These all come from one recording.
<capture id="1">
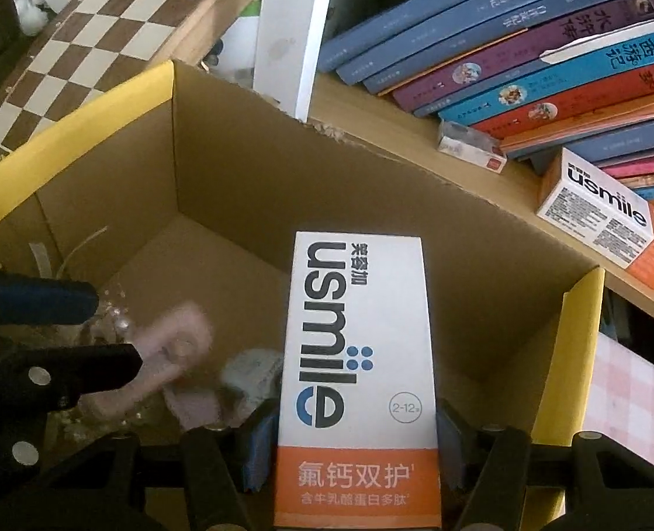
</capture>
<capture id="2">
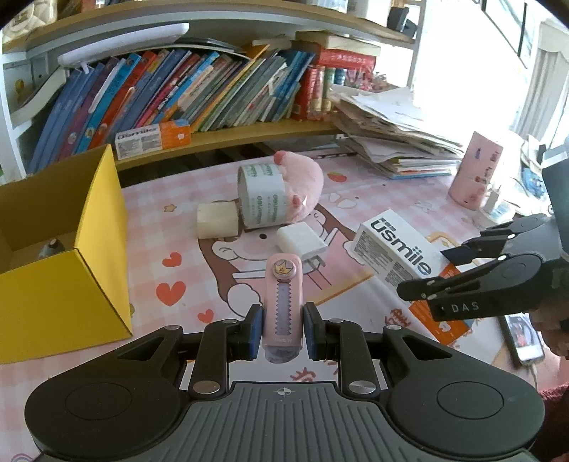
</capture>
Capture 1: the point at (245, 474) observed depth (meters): 0.09
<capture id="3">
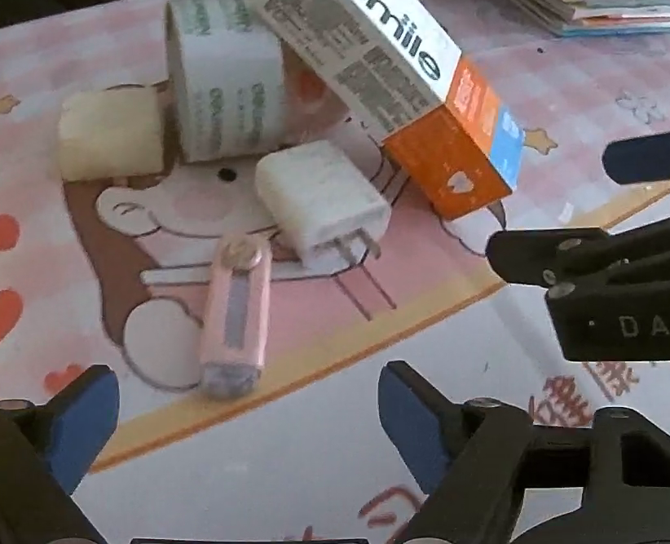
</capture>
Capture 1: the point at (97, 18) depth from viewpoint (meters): 0.27
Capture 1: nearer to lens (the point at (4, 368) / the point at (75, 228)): point at (4, 368)
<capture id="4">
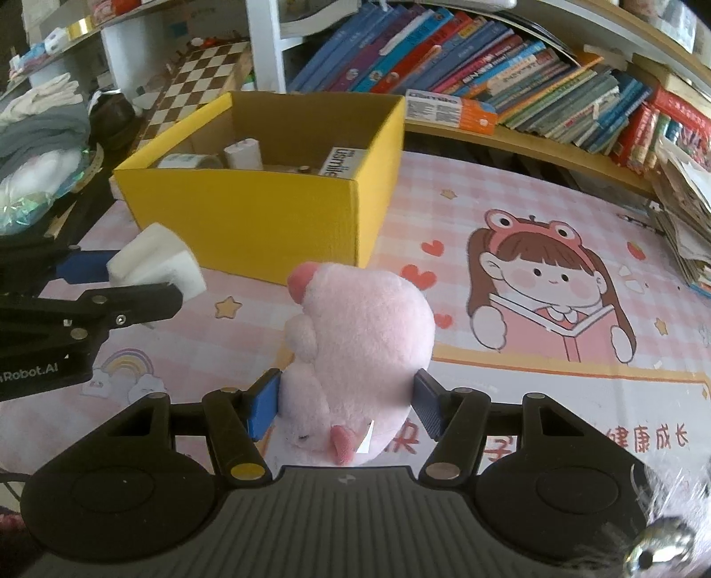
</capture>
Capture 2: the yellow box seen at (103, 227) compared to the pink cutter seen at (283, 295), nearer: pink cutter
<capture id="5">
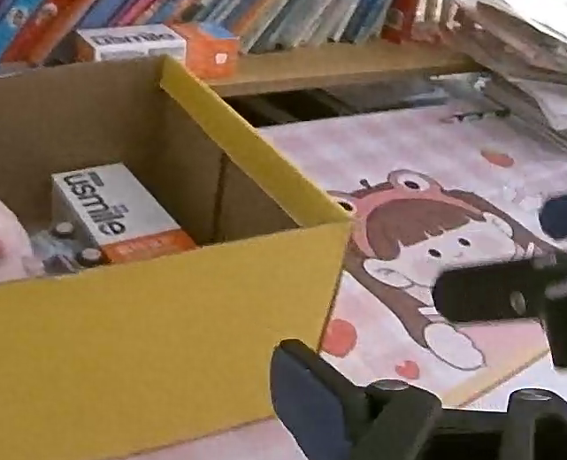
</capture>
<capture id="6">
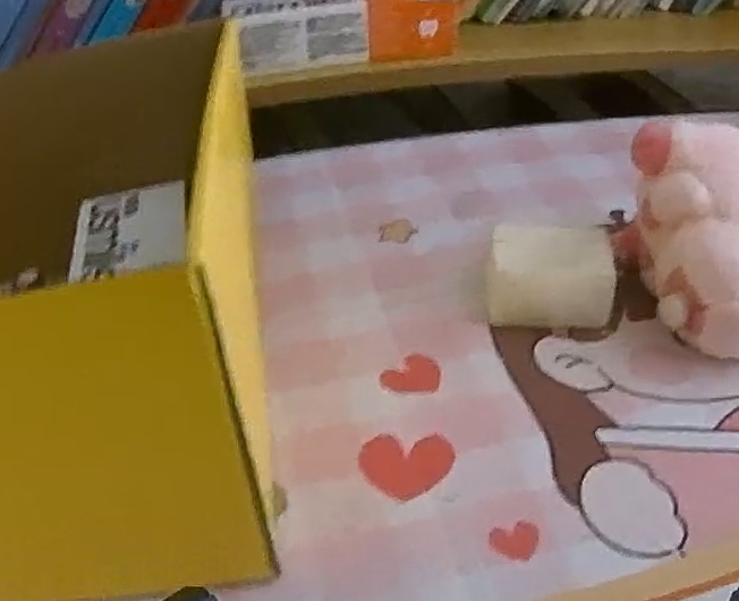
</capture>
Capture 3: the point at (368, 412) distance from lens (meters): 0.23
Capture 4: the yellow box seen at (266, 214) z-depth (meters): 0.24
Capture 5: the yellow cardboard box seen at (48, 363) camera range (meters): 0.24
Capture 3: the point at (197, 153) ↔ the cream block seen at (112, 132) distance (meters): 0.05
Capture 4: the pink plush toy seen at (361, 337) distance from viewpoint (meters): 0.13
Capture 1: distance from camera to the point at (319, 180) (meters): 0.21
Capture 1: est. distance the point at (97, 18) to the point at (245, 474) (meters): 0.34
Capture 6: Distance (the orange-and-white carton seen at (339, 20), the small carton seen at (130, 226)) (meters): 0.21
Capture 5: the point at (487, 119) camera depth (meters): 0.76
